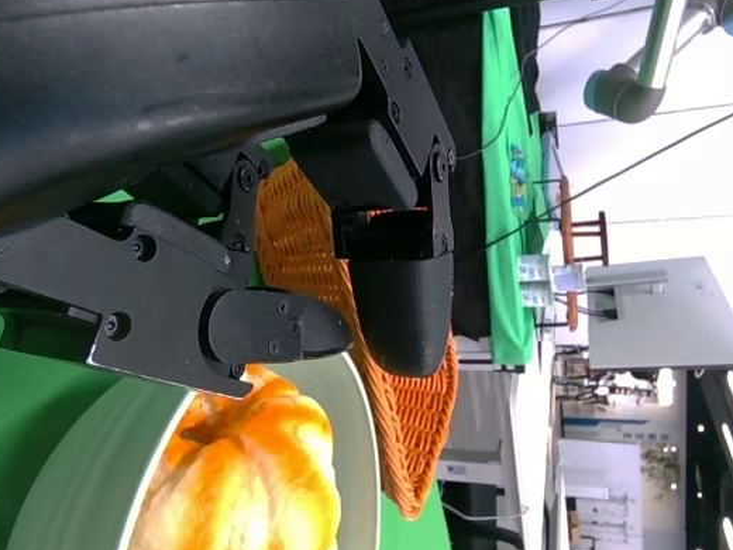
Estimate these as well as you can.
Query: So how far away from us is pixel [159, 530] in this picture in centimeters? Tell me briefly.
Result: The camera is separated from pixel [159, 530] by 18.8 cm.
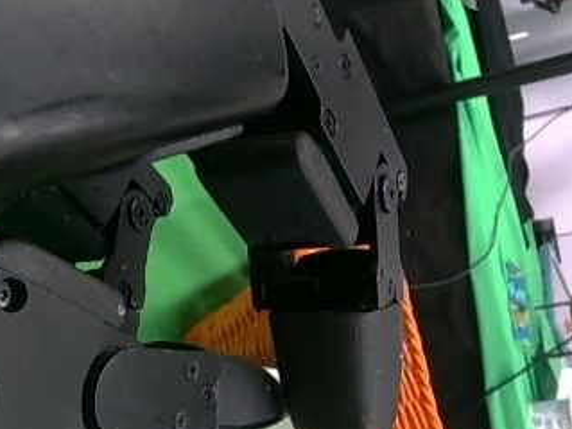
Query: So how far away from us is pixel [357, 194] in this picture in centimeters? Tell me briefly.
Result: The camera is separated from pixel [357, 194] by 14.8 cm.
